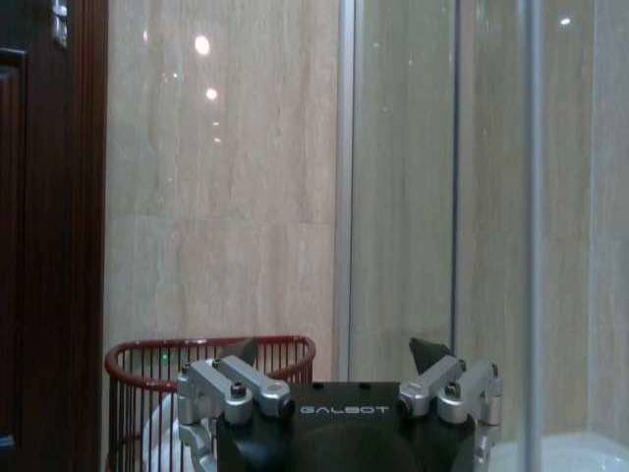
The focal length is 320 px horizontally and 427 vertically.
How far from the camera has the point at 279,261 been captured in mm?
718

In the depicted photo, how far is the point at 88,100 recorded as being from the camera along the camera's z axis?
2.029 feet

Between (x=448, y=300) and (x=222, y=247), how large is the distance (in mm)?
467

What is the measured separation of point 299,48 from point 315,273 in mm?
388

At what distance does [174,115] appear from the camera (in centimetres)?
67.2

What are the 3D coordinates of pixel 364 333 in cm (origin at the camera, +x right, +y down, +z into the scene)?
(8.6, 13.9, 63.9)

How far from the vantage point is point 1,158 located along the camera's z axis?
2.177 feet

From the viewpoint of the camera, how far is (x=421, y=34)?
1.609 feet

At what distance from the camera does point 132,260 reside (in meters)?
0.645

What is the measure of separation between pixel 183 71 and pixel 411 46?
0.465 meters

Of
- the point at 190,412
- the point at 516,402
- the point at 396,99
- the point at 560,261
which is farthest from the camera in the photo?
the point at 560,261

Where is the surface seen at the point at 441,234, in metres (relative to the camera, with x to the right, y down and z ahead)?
(0.162, -0.005, 0.432)

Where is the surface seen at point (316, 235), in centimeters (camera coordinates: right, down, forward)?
(-0.8, -0.8, 73.8)

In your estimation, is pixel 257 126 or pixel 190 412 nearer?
pixel 190 412

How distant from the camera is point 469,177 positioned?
400 millimetres

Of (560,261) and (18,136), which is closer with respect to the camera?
(18,136)

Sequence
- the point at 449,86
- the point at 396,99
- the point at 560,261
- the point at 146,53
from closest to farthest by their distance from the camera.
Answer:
1. the point at 449,86
2. the point at 396,99
3. the point at 146,53
4. the point at 560,261

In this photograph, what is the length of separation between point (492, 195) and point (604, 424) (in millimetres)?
891

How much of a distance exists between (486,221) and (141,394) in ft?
1.714

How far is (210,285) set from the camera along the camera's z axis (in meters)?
0.683

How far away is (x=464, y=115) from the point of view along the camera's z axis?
1.337 feet

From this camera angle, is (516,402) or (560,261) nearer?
(516,402)

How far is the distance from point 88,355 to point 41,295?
7.28 inches
